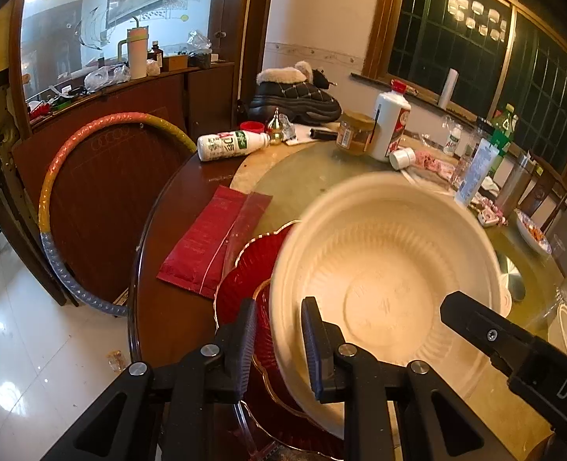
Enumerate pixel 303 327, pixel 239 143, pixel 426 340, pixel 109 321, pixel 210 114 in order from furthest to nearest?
pixel 210 114 > pixel 109 321 > pixel 239 143 > pixel 426 340 > pixel 303 327

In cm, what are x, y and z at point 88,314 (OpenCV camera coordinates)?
(-95.2, 39.7, 84.2)

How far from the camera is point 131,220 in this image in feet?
3.233

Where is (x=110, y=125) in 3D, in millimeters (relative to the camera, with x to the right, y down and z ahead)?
(-690, -436, 722)

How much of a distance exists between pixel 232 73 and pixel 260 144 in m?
1.182

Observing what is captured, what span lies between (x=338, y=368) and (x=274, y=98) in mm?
610

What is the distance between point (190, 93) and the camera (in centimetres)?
107.0

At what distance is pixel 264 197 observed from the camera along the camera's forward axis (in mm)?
352

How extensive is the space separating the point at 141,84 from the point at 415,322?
3.937 feet

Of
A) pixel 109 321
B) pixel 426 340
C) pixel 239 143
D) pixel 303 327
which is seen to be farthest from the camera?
pixel 109 321

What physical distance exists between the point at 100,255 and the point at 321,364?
1150mm

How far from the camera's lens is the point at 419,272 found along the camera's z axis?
6.09 inches

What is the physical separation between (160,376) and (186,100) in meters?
1.342

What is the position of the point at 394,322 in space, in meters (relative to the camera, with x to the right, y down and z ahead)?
(0.076, 0.062, 0.144)

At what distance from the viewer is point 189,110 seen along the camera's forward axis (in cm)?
112.6

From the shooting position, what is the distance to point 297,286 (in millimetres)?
136

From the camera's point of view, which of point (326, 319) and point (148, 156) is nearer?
point (326, 319)

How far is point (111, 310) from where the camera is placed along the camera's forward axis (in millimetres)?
740

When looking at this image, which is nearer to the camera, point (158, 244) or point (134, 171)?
point (158, 244)

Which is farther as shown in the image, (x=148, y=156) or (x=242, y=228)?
(x=148, y=156)

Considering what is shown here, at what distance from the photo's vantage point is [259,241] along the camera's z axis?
7.88 inches

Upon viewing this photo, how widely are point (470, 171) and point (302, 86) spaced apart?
46.0 centimetres

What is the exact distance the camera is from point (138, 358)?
0.181 metres
